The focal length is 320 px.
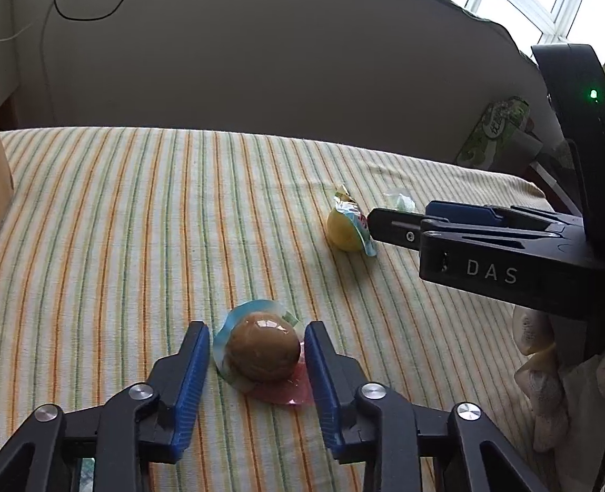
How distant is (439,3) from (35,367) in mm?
780

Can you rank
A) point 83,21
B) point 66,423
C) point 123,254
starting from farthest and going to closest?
1. point 83,21
2. point 123,254
3. point 66,423

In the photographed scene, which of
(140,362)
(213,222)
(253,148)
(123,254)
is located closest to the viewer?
(140,362)

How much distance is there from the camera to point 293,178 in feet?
0.671

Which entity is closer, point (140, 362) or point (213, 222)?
point (140, 362)

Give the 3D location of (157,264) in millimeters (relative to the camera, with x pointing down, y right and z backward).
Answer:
(8, -65, -136)

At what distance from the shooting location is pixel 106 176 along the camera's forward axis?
15.6 cm

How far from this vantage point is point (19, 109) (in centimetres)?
41.5

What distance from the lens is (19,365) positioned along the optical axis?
0.273ft

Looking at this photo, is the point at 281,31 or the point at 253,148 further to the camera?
the point at 281,31

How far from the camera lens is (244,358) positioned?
11.3 centimetres

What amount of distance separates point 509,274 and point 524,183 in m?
0.345

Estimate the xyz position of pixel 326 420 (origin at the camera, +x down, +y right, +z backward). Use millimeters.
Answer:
(47, 8, -79)

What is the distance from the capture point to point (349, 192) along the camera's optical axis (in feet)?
0.699

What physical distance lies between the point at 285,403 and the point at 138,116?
0.600 m

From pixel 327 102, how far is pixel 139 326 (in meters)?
0.620

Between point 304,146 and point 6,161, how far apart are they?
19.9 cm

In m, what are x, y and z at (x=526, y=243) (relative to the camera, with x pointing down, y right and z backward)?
(-0.001, 0.082, -0.098)

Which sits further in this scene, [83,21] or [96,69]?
[96,69]

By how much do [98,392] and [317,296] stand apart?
0.106 meters

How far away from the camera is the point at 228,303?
0.447 feet

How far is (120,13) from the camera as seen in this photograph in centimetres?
36.9

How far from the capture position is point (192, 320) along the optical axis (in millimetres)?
126
